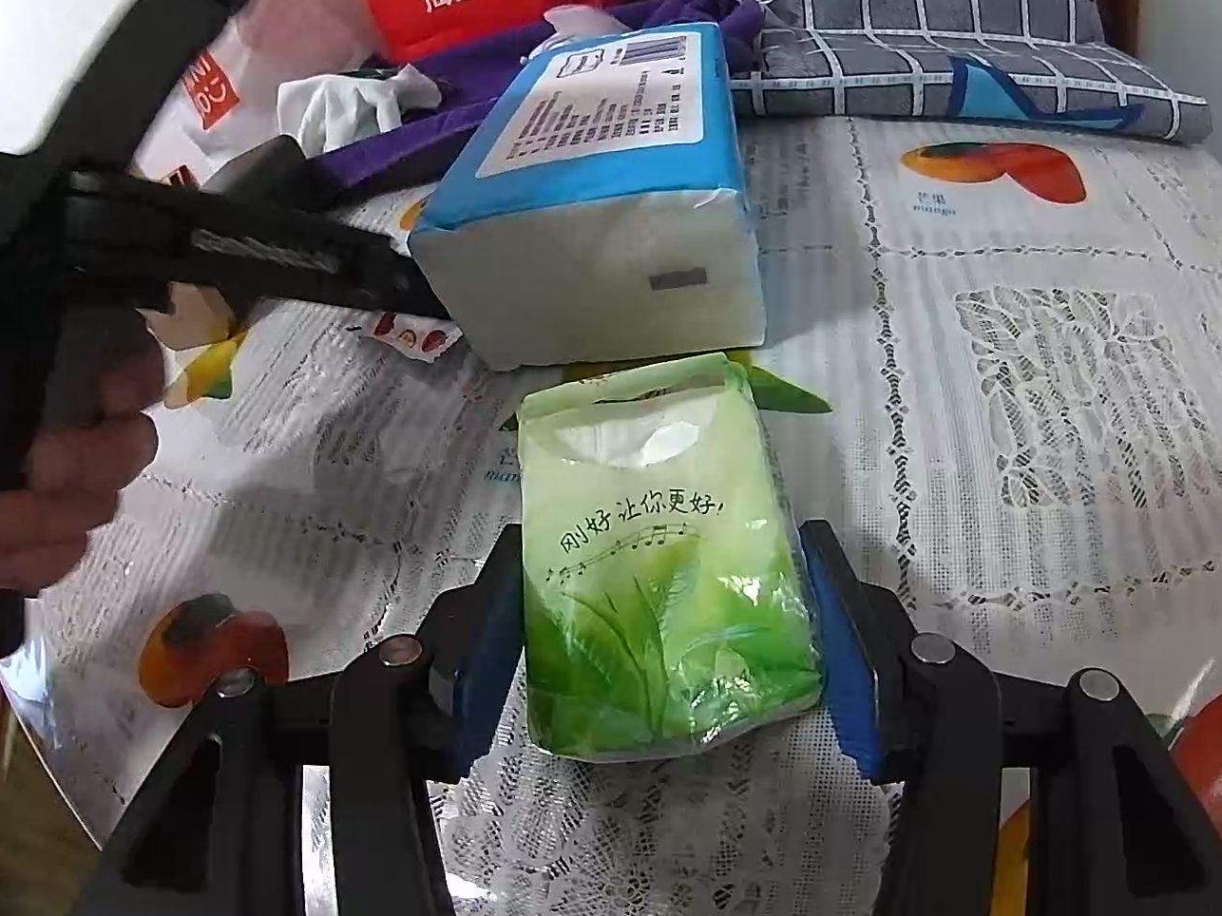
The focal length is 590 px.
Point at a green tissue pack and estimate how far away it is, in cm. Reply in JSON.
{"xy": [669, 637], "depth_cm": 9.4}
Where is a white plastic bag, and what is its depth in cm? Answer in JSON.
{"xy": [305, 23], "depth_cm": 40.0}
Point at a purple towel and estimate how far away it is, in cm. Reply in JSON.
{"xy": [406, 156], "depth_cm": 27.9}
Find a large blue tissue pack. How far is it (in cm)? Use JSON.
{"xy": [590, 224], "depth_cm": 13.7}
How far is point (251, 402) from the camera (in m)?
0.20
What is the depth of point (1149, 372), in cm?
13.0
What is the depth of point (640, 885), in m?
0.08
